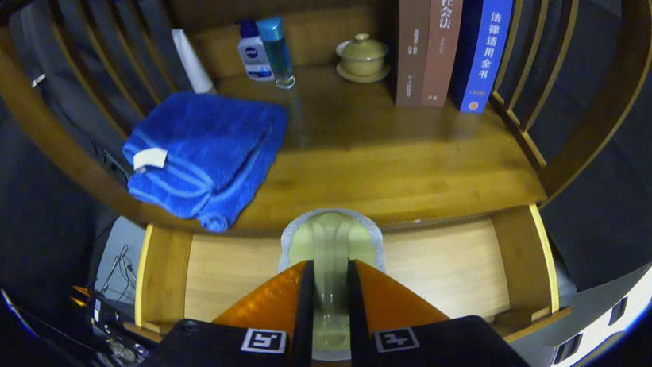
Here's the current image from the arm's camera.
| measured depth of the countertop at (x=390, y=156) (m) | 0.30 |
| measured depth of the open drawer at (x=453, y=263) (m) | 0.32 |
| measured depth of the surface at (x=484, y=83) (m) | 0.27 |
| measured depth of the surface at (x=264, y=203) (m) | 0.29 |
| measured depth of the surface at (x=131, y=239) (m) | 0.85 |
